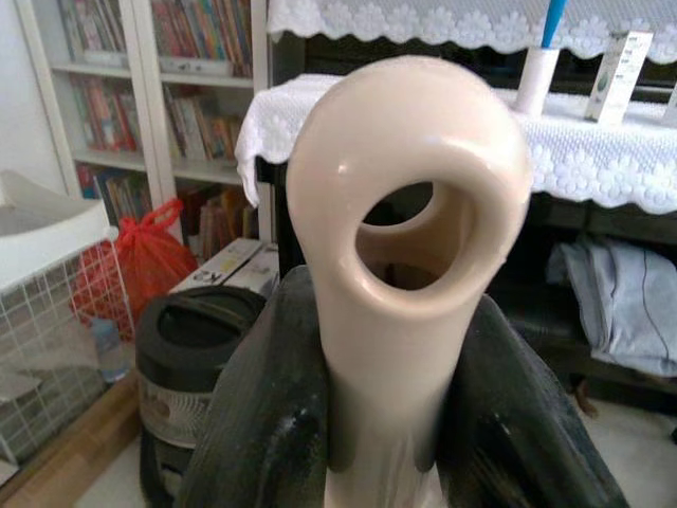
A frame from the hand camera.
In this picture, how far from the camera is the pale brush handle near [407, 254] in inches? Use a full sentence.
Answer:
The distance from the camera to the pale brush handle near [407, 254] is 2.8 in.
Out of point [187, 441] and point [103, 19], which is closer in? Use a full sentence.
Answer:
In this photo, of point [187, 441] and point [103, 19], the one closer to the camera is point [187, 441].
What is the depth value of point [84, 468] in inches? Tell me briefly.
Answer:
In camera coordinates, point [84, 468] has a depth of 31.2 in.
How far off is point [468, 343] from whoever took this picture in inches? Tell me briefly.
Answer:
The depth at point [468, 343] is 2.6 in.
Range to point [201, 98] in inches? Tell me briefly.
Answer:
From the lens, point [201, 98] is about 48.2 in away.
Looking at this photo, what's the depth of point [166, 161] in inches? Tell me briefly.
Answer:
Point [166, 161] sits 46.5 in from the camera.
